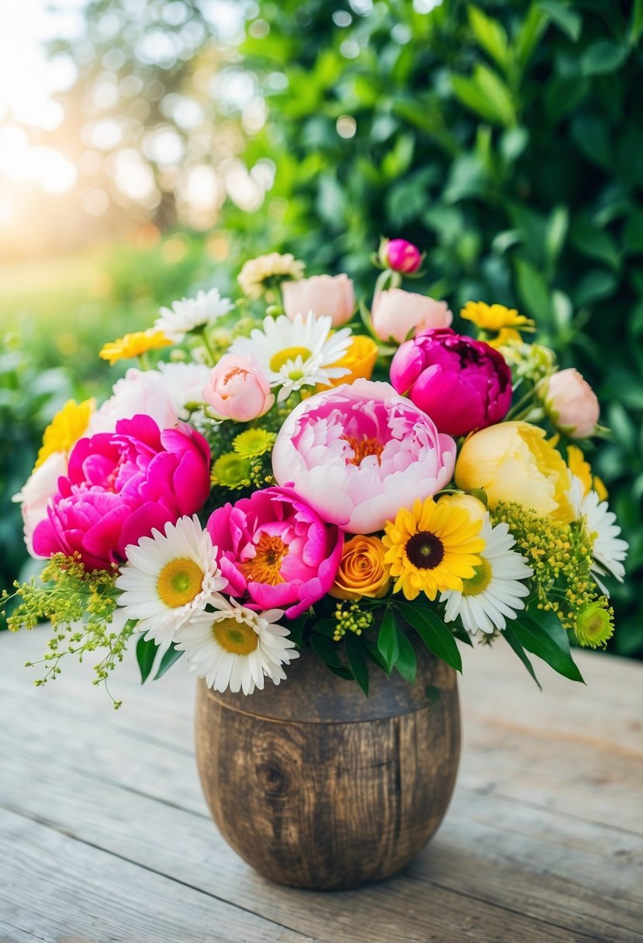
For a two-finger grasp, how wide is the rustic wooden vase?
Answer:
For the rustic wooden vase, the width is 157 mm.
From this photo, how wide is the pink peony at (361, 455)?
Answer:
For the pink peony at (361, 455), the width is 108 mm.
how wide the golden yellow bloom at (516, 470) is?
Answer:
Width-wise, the golden yellow bloom at (516, 470) comes in at 71 mm.
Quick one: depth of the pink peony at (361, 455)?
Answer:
The depth at the pink peony at (361, 455) is 814 mm.
